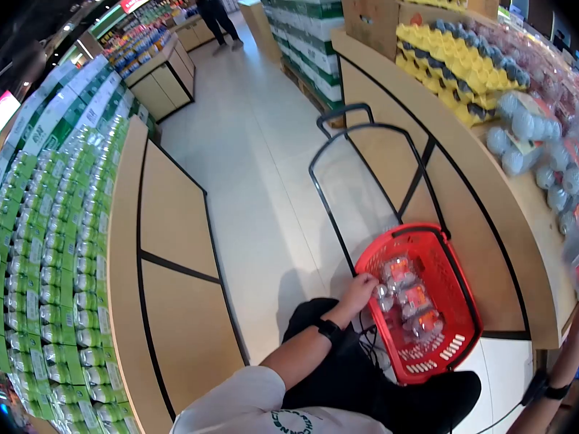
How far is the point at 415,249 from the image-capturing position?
0.719m

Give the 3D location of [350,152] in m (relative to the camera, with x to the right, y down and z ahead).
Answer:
(0.333, -0.356, 1.158)

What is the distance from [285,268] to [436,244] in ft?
2.090

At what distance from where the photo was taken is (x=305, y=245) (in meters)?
1.003

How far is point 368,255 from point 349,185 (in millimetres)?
590

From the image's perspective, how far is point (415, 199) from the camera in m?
0.698

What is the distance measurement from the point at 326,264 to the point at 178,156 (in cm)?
134.0

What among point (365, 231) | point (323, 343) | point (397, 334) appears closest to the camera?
point (323, 343)

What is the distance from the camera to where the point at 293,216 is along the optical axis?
1.061 meters

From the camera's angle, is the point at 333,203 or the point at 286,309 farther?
the point at 333,203

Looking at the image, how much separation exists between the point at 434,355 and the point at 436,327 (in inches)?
3.94

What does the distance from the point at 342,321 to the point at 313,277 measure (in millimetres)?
502

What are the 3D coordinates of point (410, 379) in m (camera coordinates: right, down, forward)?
(0.337, 0.447, 0.424)

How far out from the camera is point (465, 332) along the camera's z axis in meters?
0.460

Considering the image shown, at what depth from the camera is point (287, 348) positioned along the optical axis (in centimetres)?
42.1

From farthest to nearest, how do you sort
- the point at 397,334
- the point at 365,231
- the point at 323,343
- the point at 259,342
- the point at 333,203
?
1. the point at 333,203
2. the point at 365,231
3. the point at 259,342
4. the point at 397,334
5. the point at 323,343

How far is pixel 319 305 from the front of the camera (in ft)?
1.906

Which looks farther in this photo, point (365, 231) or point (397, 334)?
point (365, 231)

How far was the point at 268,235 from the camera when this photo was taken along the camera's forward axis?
1.054 metres

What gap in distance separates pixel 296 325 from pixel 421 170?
588 millimetres

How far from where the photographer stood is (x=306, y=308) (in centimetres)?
58.9

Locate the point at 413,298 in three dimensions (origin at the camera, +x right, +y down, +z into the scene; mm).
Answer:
(432, 280, 650)

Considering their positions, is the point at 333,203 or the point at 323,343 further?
the point at 333,203
